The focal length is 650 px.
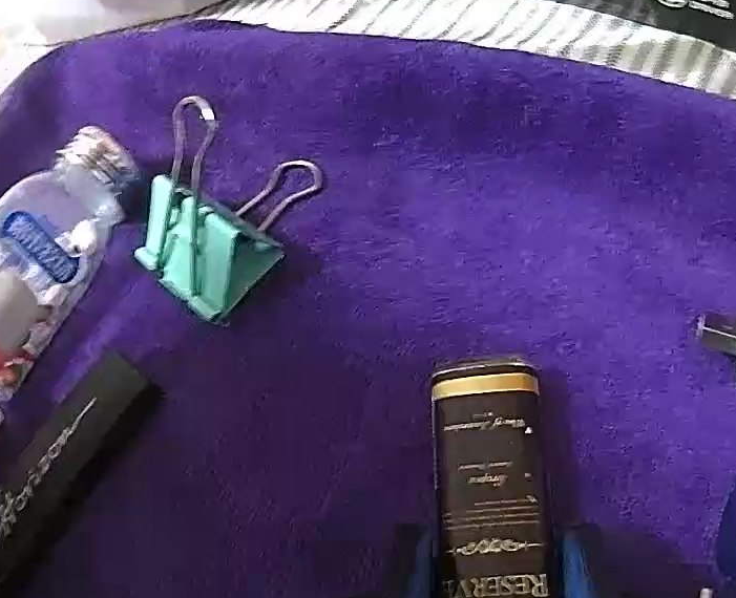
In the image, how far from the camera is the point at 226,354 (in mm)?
162

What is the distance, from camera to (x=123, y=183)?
0.617 feet

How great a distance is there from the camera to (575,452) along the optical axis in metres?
0.127

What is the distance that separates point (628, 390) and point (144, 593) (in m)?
0.120

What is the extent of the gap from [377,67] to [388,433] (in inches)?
3.76

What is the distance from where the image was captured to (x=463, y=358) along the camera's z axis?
0.145 meters

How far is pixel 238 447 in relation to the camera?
0.483ft

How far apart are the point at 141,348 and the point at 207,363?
0.023 m

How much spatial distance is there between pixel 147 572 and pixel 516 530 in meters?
0.087

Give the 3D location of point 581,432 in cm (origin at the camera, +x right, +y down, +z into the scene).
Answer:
(4.5, 2.8, 12.9)

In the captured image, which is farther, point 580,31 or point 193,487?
point 580,31

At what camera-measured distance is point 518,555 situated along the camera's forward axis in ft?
0.358

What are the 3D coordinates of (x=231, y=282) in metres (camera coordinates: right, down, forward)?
(-0.035, -0.005, 0.162)

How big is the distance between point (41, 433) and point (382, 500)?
93 mm

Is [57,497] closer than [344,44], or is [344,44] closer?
[57,497]

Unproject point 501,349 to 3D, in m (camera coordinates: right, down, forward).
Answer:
(0.030, 0.011, 0.144)

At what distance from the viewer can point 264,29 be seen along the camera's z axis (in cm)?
18.5

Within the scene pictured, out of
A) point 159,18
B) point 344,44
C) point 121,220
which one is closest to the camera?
point 344,44

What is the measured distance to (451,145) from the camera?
16.8 centimetres

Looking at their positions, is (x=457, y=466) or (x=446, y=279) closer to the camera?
(x=457, y=466)

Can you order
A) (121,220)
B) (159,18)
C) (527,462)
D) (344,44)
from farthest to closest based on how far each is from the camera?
1. (159,18)
2. (121,220)
3. (344,44)
4. (527,462)

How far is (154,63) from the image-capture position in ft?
0.659

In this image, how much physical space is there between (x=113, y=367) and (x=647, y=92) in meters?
0.147
